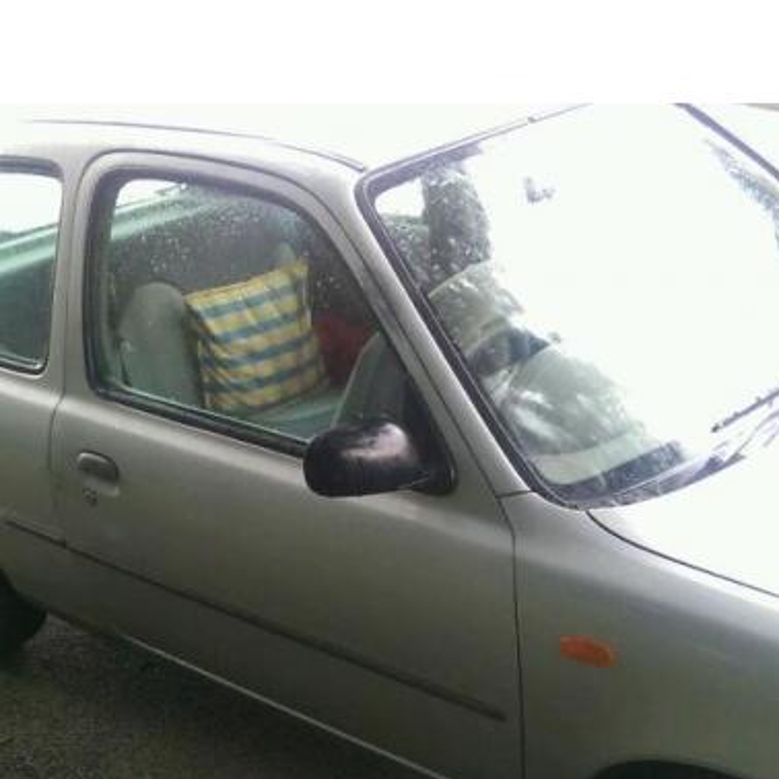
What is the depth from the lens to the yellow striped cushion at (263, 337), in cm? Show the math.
Opposite edges: (246, 278), (271, 411)
Physical span parallel to the image plane ≈ 27.7 cm
Apparent span = √((271 − 246)² + (411 − 278)²) = 135 px
Focal length ≈ 1250 px
Distance = focal length × physical span / apparent span = 1250 × 27.7 / 135 = 256.5 cm
